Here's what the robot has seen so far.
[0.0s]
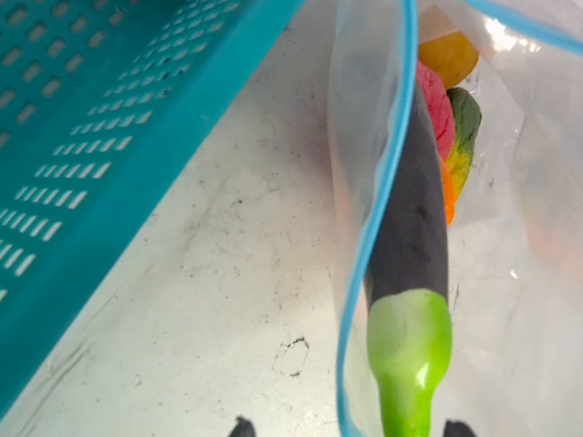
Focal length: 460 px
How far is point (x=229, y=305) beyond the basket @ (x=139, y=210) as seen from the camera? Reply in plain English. That's about 120 millimetres.
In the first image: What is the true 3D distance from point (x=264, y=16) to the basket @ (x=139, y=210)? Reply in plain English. 75 millimetres or so.
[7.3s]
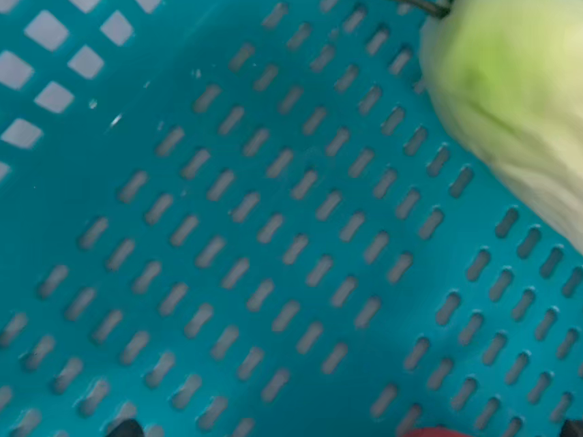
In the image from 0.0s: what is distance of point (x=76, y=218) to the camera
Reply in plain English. Roughly 136 millimetres.
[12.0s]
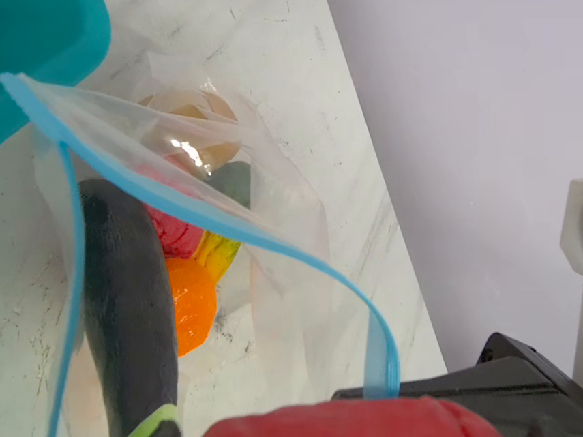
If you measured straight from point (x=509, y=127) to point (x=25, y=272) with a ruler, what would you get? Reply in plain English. Roughly 561 millimetres.
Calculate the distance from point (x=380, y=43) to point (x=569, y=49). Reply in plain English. Around 262 millimetres.
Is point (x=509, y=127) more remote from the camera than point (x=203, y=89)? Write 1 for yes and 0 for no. 1
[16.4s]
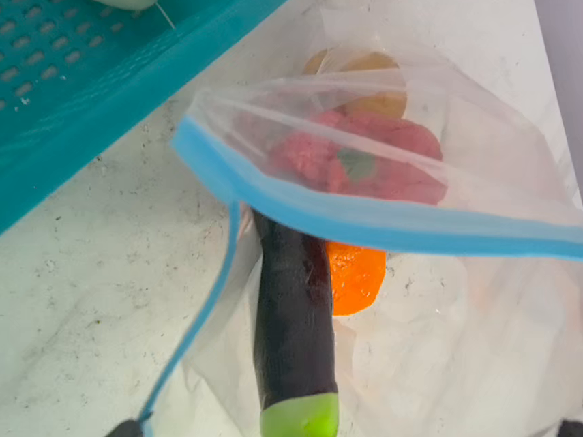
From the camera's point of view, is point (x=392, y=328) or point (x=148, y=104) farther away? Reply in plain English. Point (x=392, y=328) is further.
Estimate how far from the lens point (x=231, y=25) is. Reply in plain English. Roughly 207 millimetres from the viewpoint.
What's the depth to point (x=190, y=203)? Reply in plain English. Approximately 300 millimetres.
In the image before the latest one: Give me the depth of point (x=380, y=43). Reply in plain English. Roughly 667 millimetres from the viewpoint.
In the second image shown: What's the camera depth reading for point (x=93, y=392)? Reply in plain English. About 133 millimetres.
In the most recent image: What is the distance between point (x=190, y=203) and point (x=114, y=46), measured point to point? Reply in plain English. 97 millimetres or so.
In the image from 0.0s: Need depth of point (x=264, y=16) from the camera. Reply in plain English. 160 millimetres.
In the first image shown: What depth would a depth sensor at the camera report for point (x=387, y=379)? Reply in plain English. Around 125 millimetres.
